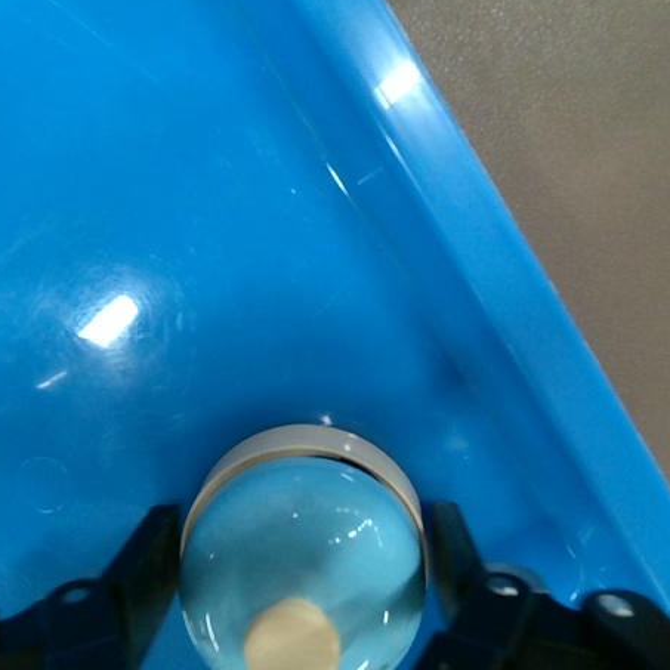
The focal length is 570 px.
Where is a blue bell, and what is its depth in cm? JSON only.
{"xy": [303, 559], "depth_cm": 11.9}
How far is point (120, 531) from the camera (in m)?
0.16
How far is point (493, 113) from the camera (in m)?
0.14
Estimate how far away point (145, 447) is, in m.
0.15
